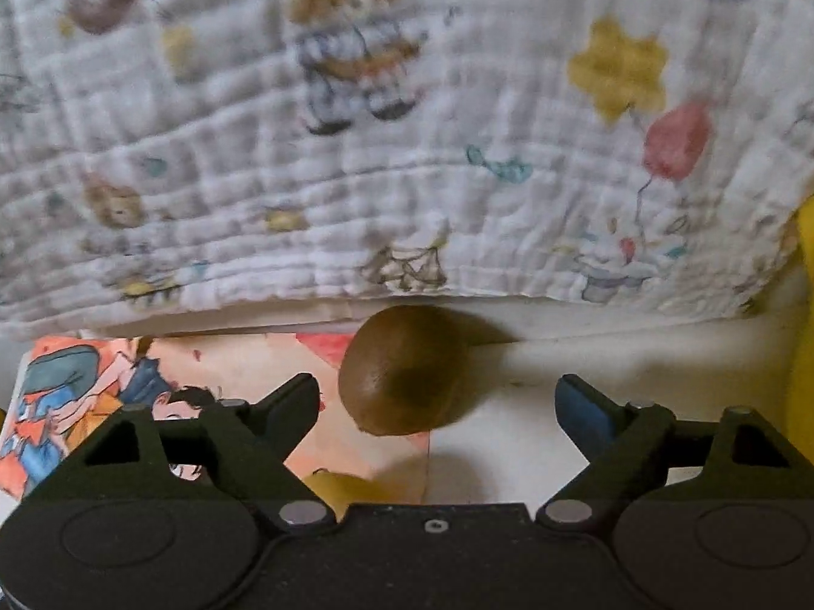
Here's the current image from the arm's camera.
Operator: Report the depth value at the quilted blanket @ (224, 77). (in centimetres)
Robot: ~12.1 centimetres.
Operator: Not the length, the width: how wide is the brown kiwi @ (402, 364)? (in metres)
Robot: ~0.054 metres.
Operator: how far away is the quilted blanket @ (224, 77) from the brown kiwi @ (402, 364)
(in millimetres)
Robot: ~135 millimetres.
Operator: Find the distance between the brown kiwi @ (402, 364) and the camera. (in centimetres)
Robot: ~19.4 centimetres.
